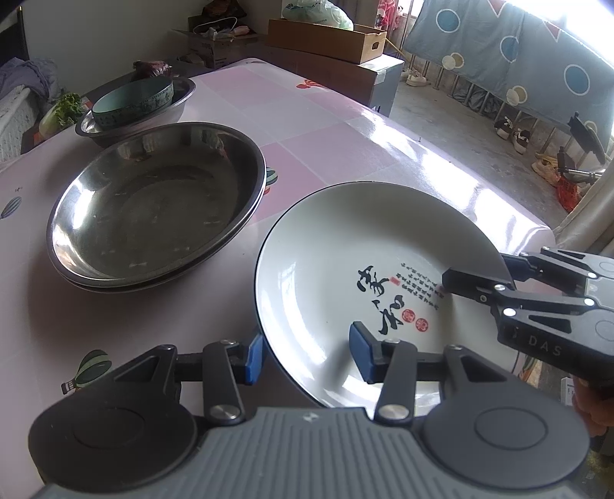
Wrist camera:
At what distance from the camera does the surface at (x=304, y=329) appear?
approx. 0.16 m
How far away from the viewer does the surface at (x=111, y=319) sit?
approx. 0.17 m
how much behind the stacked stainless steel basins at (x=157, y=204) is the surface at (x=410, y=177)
approx. 0.06 m
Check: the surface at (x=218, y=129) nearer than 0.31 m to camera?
yes
